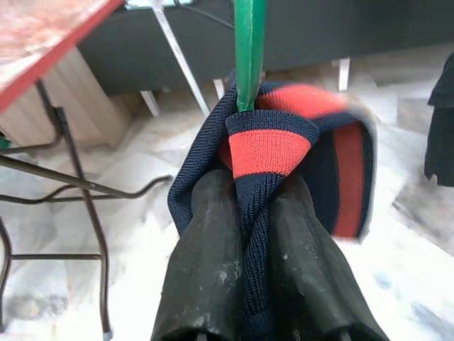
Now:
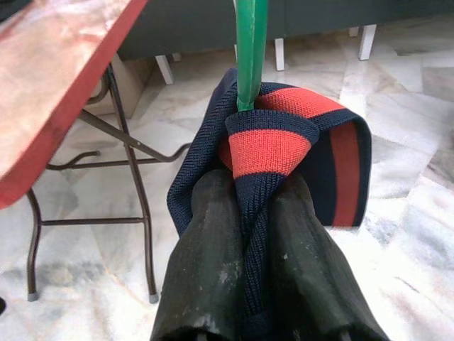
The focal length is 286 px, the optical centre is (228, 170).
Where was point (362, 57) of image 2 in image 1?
[340, 88]
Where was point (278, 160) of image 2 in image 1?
moved
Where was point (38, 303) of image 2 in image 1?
[3, 337]
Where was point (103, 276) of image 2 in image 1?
[66, 310]
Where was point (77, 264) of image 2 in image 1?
[45, 297]
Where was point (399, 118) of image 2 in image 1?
hidden
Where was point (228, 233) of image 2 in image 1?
on the gripper
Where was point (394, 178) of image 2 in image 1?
hidden
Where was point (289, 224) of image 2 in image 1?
on the gripper
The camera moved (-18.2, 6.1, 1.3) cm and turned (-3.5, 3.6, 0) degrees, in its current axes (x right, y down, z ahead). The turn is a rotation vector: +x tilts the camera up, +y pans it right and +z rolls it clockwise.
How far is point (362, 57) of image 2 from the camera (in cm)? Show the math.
In image 1: (340, 88)
Lens distortion: small
Without the rotation = (340, 88) rotated by (3.5, -3.6, 0) degrees = (322, 71)
Shift in x = 322 - 362 = -40 px
Pixels from centre = 322 - 228 = 94 px
Depth = (focal length * move right - pixels from centre * move ahead) / shift = (286 * (-18.2) - 94 * 1.3) / (-40) = (-5205.2 - 122.2) / (-40) = -5327.4 / (-40) = 133.2 cm
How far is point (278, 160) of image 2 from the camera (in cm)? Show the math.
In image 1: it moved, so can't triangulate
Depth: about 7.2 cm
